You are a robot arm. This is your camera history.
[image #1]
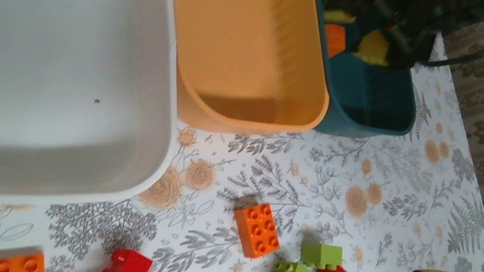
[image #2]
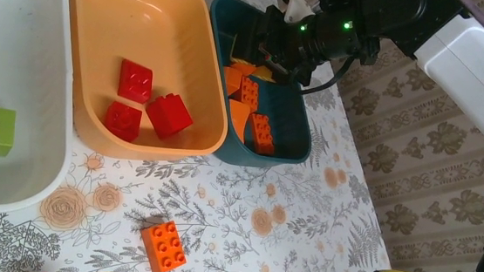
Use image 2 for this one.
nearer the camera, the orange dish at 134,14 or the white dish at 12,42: the white dish
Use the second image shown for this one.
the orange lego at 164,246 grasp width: 3.5 cm
